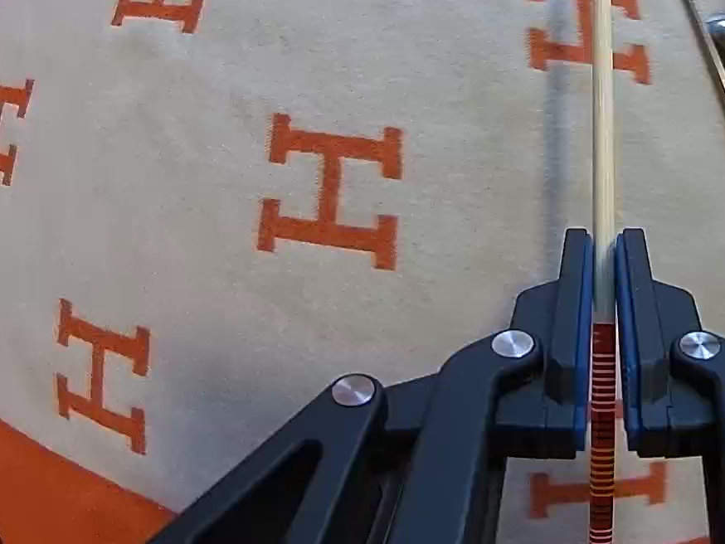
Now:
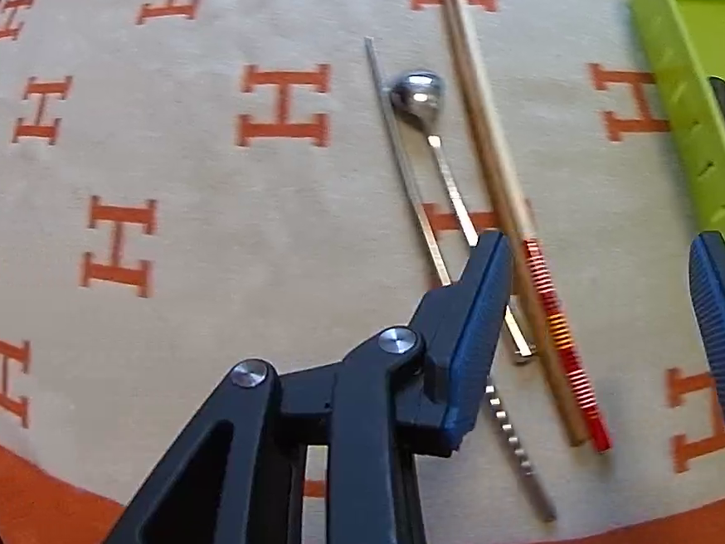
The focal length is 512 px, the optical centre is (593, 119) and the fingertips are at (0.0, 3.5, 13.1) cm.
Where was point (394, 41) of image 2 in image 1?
out of view
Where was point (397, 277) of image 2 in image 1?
out of view
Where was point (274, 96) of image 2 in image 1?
[572, 12]
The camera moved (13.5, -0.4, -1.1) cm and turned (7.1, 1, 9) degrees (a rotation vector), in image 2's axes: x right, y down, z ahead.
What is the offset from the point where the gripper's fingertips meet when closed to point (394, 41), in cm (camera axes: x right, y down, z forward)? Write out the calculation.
Match in image 1: out of view, so can't triangulate
Depth ≈ 24.0 cm
Right of the camera ≈ -9.9 cm
Down from the camera ≈ -3.9 cm
Offset = (right, down, depth) - fingertips = (-9.9, -3.9, 24.0) - (0.0, 3.5, 13.1) = (-9.9, -7.4, 10.9) cm
If I closed now, would that point be between the fingertips? no
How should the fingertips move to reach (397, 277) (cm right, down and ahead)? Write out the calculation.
Match in image 1: out of view, so can't triangulate
Depth ≈ 18.4 cm
Right of the camera ≈ -7.7 cm
Down from the camera ≈ 6.2 cm
Offset = (right, down, depth) - fingertips = (-7.7, 6.2, 18.4) - (0.0, 3.5, 13.1) = (-7.7, 2.7, 5.3) cm
If I closed now, would that point be between the fingertips? no
